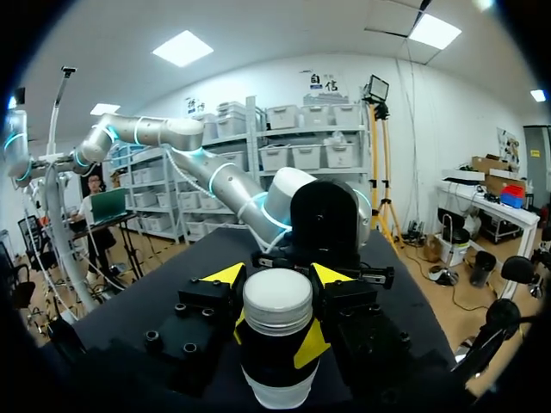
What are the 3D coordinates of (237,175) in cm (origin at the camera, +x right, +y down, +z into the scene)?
(-10.3, -6.7, 43.3)

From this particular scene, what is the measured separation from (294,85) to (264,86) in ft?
1.33

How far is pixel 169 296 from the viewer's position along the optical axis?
0.31 metres

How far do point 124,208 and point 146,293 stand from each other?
125.9 centimetres

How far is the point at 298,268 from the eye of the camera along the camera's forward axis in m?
0.17

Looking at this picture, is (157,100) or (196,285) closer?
(196,285)

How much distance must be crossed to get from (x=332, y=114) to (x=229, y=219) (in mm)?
1658

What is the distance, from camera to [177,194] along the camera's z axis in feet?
6.96

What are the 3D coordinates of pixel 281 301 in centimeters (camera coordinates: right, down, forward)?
(0.1, 4.9, 8.0)

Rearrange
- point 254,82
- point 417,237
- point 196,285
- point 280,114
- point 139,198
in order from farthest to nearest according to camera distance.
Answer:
point 139,198, point 254,82, point 417,237, point 280,114, point 196,285

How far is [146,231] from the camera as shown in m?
2.50

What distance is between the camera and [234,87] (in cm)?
221.2

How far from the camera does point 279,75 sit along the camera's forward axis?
2.04m

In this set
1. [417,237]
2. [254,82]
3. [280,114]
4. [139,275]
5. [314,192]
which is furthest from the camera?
[254,82]

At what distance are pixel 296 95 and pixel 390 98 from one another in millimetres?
1252

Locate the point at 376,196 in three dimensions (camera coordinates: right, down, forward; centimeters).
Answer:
(94.3, -5.9, 158.3)

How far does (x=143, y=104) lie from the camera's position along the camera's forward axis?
100.95 inches

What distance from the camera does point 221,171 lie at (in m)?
0.44

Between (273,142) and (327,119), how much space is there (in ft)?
2.34

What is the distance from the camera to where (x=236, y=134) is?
1.84 meters

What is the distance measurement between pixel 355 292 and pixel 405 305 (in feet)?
1.02

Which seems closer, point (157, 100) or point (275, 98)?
point (275, 98)
